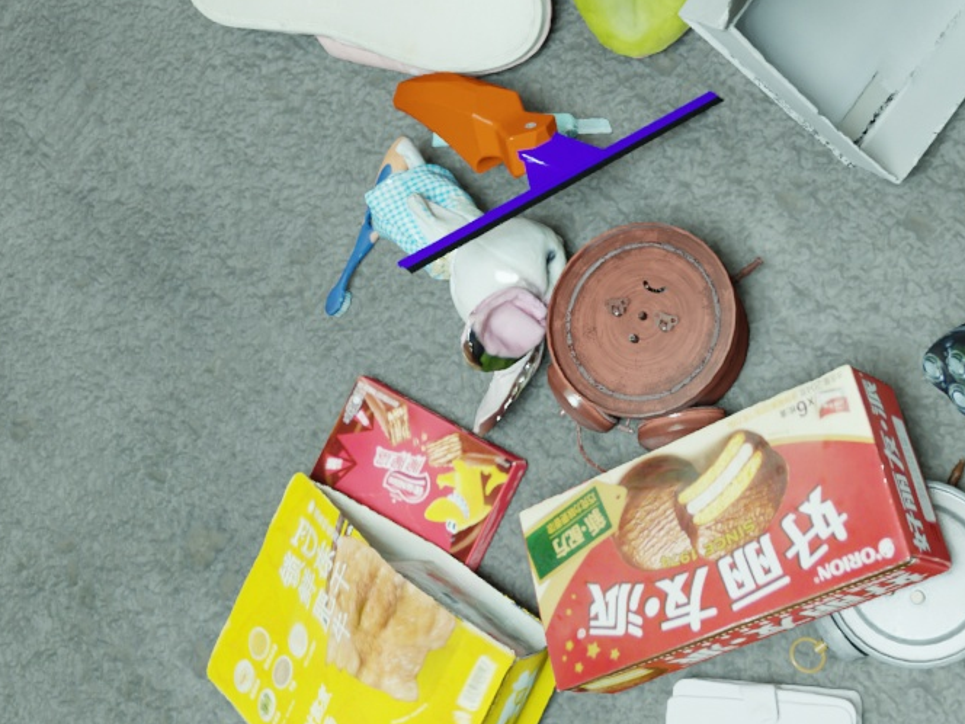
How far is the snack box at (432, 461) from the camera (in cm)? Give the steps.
Edges: (333, 425), (502, 517)
Actual size across the view: about 12.7 cm
Apparent size = sqrt((502 - 333)^2 + (517 - 425)^2) = 192 px
Focal length: about 1330 px
Distance = focal length * actual size / apparent size = 1330 * 12.7 / 192 = 88.0 cm
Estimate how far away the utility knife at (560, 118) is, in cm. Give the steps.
Edges: (431, 136), (610, 122)
Actual size across the view: about 12.1 cm
Apparent size = sqrt((610 - 431)^2 + (136 - 122)^2) = 180 px
Distance = focal length * actual size / apparent size = 1330 * 12.1 / 180 = 89.4 cm
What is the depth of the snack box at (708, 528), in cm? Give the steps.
Edges: (534, 596), (917, 458)
Actual size across the view: about 23.2 cm
Apparent size = sqrt((917 - 534)^2 + (596 - 458)^2) = 407 px
Distance = focal length * actual size / apparent size = 1330 * 23.2 / 407 = 75.8 cm
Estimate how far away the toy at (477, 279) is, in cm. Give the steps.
Edges: (398, 138), (522, 392)
Actual size across the view: about 18.4 cm
Apparent size = sqrt((522 - 398)^2 + (392 - 138)^2) = 283 px
Distance = focal length * actual size / apparent size = 1330 * 18.4 / 283 = 86.5 cm
